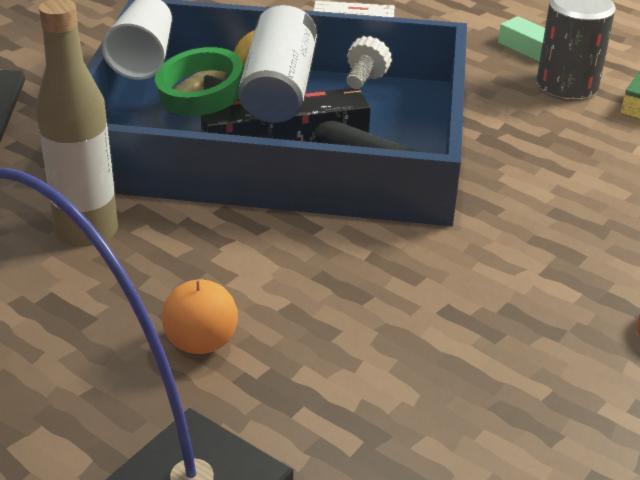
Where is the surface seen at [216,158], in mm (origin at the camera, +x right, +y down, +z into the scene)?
(-101, -79, 1044)

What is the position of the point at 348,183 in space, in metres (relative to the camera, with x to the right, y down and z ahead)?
(0.028, -0.055, 1.042)

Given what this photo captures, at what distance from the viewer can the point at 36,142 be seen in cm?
115.9

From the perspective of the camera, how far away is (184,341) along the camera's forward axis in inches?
34.40

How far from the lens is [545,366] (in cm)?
90.2

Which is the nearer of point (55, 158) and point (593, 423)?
point (593, 423)

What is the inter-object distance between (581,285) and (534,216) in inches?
4.34

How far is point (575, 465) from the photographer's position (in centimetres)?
81.6

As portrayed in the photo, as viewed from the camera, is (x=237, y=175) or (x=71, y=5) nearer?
(x=71, y=5)

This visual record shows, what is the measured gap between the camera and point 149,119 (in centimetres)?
119.7

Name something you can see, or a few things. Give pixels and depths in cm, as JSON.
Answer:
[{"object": "bolt", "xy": [367, 61], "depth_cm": 119.1}]

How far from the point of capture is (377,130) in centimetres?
119.1

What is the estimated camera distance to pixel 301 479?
31.45 inches

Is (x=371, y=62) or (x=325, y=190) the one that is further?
(x=371, y=62)

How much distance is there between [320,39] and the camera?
127.2 centimetres

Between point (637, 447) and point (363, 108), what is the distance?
0.49m

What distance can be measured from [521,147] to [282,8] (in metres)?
0.30

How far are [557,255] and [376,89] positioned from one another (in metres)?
0.35
